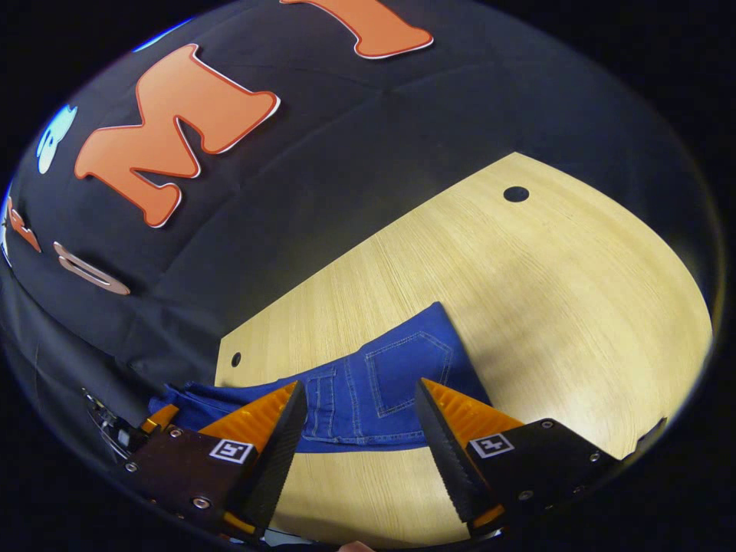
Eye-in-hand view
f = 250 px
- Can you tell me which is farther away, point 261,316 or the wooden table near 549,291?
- Farther: point 261,316
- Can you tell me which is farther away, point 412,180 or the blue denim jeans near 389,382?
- Farther: point 412,180
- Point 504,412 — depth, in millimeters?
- That's 226 mm.
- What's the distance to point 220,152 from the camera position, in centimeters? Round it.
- I'd say 31 cm.
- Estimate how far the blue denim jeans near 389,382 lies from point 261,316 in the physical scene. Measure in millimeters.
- Around 503 mm, point to point.
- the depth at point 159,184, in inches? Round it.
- That's 12 in.
